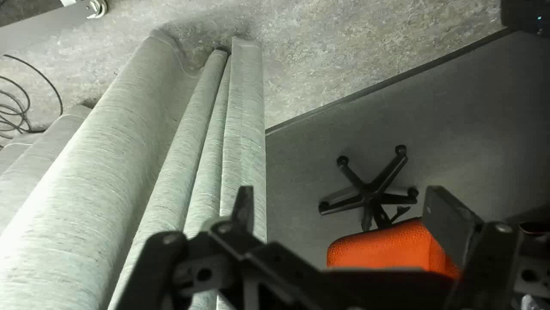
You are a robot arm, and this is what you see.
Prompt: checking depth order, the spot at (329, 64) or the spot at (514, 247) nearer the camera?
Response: the spot at (514, 247)

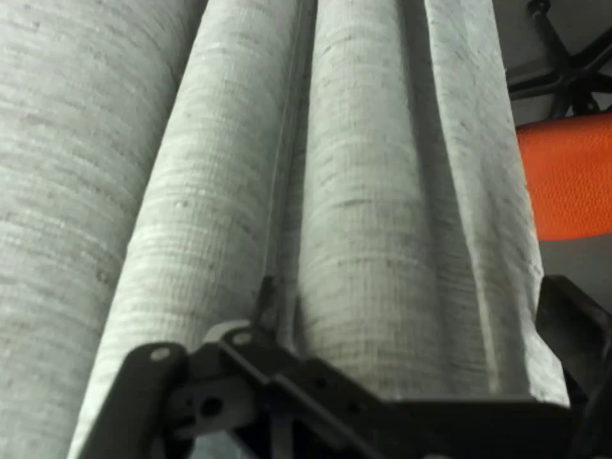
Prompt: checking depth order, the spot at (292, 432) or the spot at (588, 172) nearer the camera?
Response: the spot at (292, 432)

